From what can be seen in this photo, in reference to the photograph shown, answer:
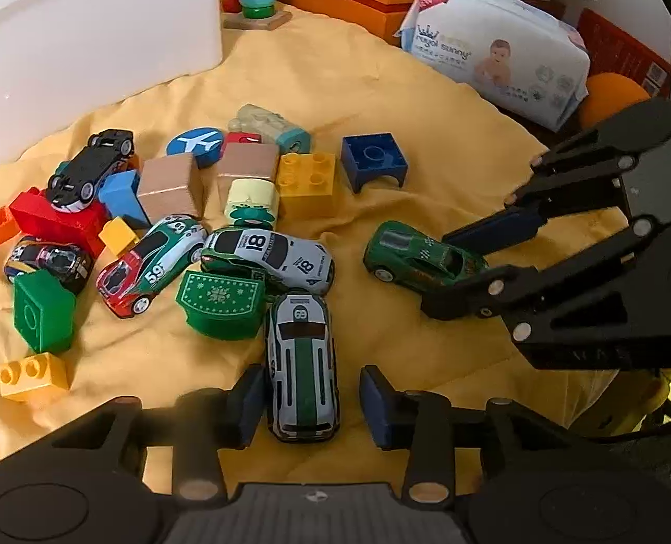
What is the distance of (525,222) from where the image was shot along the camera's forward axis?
16.2cm

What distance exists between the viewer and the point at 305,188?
19.2 cm

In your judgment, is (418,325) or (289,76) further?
(289,76)

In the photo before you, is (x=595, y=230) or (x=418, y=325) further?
(x=595, y=230)

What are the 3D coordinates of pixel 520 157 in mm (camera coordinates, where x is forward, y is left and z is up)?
(246, -131, 82)

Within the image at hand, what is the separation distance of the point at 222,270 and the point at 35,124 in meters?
0.22

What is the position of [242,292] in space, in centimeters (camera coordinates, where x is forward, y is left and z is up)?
(15.6, 3.8, -0.8)

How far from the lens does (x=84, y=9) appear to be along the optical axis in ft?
0.60

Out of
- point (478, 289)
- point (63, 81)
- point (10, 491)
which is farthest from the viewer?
point (63, 81)

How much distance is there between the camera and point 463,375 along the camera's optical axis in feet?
0.52

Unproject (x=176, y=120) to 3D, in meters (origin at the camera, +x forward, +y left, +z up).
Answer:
(0.247, 0.112, 0.110)

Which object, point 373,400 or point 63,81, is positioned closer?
point 373,400

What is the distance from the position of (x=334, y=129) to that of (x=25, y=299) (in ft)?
0.67

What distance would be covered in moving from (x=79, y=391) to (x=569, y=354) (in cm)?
19.2

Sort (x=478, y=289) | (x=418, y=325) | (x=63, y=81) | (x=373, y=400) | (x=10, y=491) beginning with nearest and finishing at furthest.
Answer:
1. (x=10, y=491)
2. (x=373, y=400)
3. (x=478, y=289)
4. (x=418, y=325)
5. (x=63, y=81)

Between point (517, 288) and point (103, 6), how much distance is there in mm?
303

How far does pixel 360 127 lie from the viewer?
0.805 ft

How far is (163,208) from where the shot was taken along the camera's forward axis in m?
0.19

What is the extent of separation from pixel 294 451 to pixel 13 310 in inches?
5.81

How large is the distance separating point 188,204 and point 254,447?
12.4 cm

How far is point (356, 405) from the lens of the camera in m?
0.15

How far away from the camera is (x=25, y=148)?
0.23m

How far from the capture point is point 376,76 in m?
0.29
